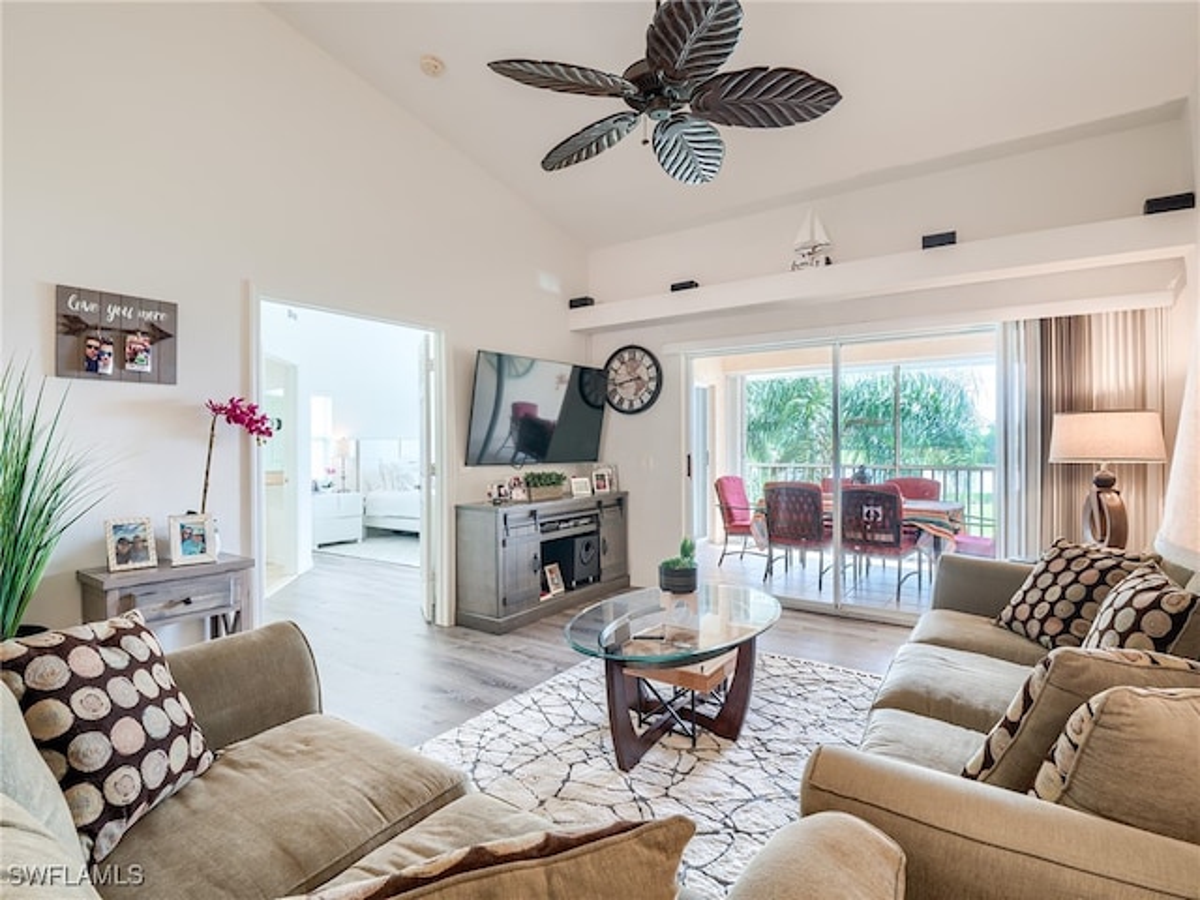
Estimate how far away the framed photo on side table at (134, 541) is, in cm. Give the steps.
Endpoints: (131, 518), (131, 570)
Physical size ~ 23.1 cm
Size in the image = 570 - 518 = 52 px
Focal length ~ 560 px
Distance = focal length * physical size / size in the image = 560 * 23.1 / 52 = 248.8 cm
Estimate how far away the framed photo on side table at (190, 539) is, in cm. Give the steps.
Endpoints: (193, 513), (193, 564)
Physical size ~ 23.8 cm
Size in the image = 564 - 513 = 51 px
Distance = focal length * physical size / size in the image = 560 * 23.8 / 51 = 261.3 cm
